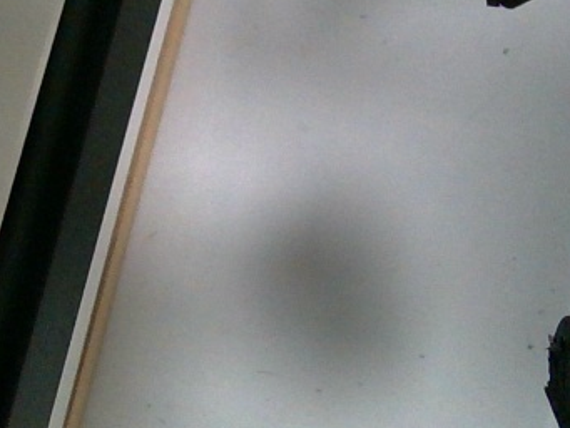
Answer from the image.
Q: What is the long black bar handle's position relative to the fingertips, in the tool frame? No need to be exact.
A: The move that takes the tool tip to the long black bar handle, in its own frame, is 2 centimeters to the left, 3 centimeters up and 2 centimeters back.
